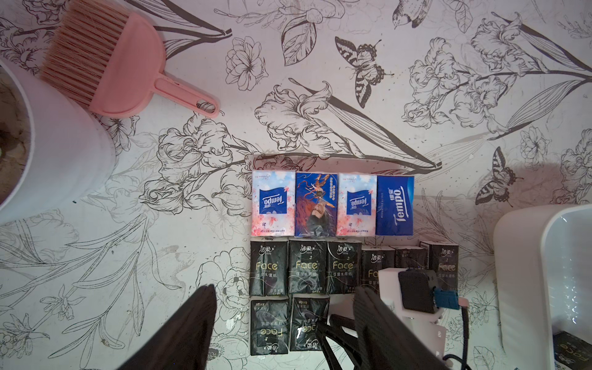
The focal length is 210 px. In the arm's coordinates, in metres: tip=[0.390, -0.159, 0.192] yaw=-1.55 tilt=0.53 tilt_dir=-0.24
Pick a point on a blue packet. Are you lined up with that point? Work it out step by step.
Blue packet: at (393, 187)
Where the gripper would land: (268, 232)
Offset right in the image ~ 0.158 m
Offset up in the image ~ 0.050 m
Image right, in the arm's axes = (cos(yaw), sin(yaw)) = (cos(-1.55), sin(-1.55)) = (0.021, -1.000)
Image up, in the arm's axes = (-sin(yaw), cos(yaw)) = (1.000, 0.021)
Move = offset right * image right + offset up * image up = 0.158 * (0.021, -1.000) + 0.050 * (1.000, 0.021) = (0.053, -0.157) m
Goal = tip + move = (0.390, -0.159) + (0.053, -0.157) = (0.443, -0.316) m
Length of the move = sqrt(0.053**2 + (-0.157)**2) = 0.166 m
Lined up (within 0.02 m)? 0.166 >= 0.02, so no
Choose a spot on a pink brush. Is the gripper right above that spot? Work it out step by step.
Pink brush: at (103, 64)
Where the gripper would land: (268, 232)
Offset right in the image ~ -0.192 m
Offset up in the image ~ 0.185 m
Image right, in the arm's axes = (cos(yaw), sin(yaw)) = (cos(-1.55), sin(-1.55)) = (0.021, -1.000)
Image up, in the arm's axes = (-sin(yaw), cos(yaw)) = (1.000, 0.021)
Move = offset right * image right + offset up * image up = -0.192 * (0.021, -1.000) + 0.185 * (1.000, 0.021) = (0.181, 0.196) m
Goal = tip + move = (0.390, -0.159) + (0.181, 0.196) = (0.571, 0.037) m
Length of the move = sqrt(0.181**2 + 0.196**2) = 0.267 m
Lined up (within 0.02 m)? 0.267 >= 0.02, so no
